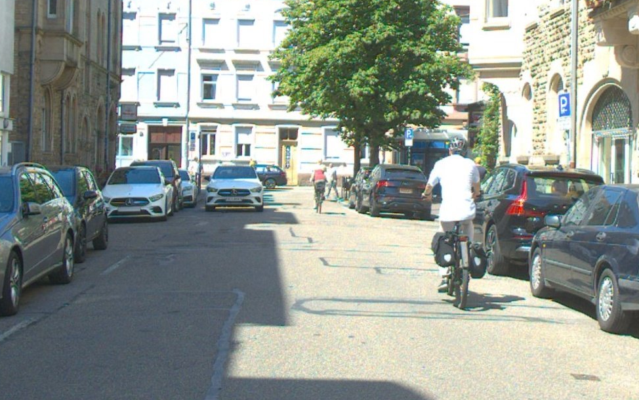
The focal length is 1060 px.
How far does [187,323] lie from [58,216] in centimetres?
363

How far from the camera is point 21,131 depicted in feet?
110

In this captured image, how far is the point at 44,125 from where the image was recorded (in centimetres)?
3645

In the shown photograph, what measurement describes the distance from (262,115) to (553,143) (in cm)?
4398

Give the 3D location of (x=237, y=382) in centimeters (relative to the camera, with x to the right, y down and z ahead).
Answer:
(-57, 121, 744)

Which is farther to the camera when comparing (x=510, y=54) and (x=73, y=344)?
(x=510, y=54)

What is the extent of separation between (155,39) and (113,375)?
64834 mm

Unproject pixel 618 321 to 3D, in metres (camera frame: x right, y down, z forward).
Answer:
(2.92, 1.13, 10.37)

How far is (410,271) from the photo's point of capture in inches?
613

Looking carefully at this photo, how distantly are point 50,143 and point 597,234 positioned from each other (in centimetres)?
2832

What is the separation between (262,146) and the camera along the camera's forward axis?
234 feet

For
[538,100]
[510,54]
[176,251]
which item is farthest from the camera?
[510,54]

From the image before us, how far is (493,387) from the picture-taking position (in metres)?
7.46

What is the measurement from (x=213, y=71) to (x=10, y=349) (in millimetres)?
63207

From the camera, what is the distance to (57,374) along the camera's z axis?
7.71 metres

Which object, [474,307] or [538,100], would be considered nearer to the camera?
[474,307]

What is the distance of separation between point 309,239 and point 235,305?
1023 centimetres

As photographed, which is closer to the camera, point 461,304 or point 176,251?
point 461,304

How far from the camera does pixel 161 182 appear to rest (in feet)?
94.3

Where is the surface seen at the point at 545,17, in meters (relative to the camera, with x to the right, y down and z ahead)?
(6.25, -4.81, 29.12)

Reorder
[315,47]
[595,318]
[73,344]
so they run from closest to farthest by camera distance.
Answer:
[73,344], [595,318], [315,47]

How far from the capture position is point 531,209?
595 inches

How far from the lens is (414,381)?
7586 mm
